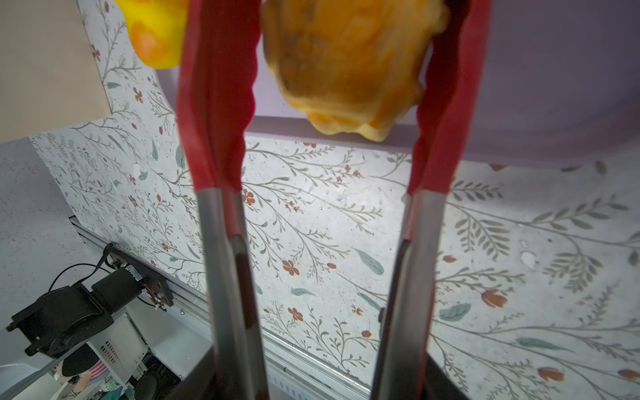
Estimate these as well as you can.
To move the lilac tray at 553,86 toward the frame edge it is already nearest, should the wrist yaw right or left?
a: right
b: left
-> b
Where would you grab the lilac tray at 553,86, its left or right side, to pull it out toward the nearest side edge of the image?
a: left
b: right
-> b
